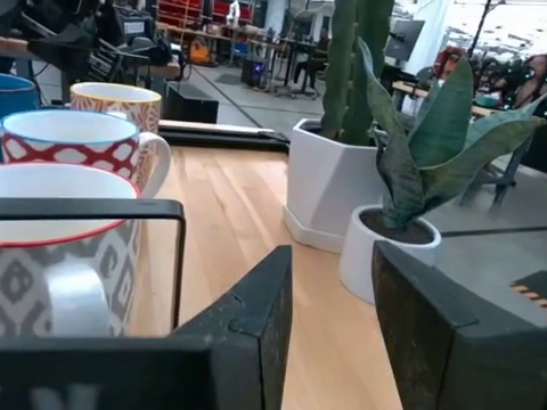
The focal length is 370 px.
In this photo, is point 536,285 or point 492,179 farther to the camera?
point 492,179

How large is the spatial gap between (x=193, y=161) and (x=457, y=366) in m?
0.638

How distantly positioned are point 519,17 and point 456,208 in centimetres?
262.6

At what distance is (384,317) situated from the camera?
3.68 inches

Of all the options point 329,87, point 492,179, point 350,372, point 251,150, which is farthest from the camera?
point 492,179

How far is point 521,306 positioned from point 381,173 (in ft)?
6.449

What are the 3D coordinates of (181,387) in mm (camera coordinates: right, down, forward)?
(-9, 19, 38)

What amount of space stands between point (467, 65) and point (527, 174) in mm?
5037

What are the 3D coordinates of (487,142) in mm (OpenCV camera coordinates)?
(162, -47, 271)

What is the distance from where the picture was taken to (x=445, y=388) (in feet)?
0.209

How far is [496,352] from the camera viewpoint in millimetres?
49

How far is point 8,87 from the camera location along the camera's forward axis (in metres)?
0.369

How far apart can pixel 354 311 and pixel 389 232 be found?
0.282 ft

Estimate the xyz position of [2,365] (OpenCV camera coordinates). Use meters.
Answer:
(-0.027, 0.016, 0.038)

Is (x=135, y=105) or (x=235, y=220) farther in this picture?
(x=235, y=220)

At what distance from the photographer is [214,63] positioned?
5.105 meters

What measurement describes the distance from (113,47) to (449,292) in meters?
0.567

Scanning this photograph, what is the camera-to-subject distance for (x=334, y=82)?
428 millimetres

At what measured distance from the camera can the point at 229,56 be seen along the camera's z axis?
509.2 cm

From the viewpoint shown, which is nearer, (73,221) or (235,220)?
(73,221)

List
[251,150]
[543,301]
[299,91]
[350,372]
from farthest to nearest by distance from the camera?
[299,91]
[543,301]
[251,150]
[350,372]

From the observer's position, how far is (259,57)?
5.063 metres

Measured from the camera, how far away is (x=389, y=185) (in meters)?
0.351
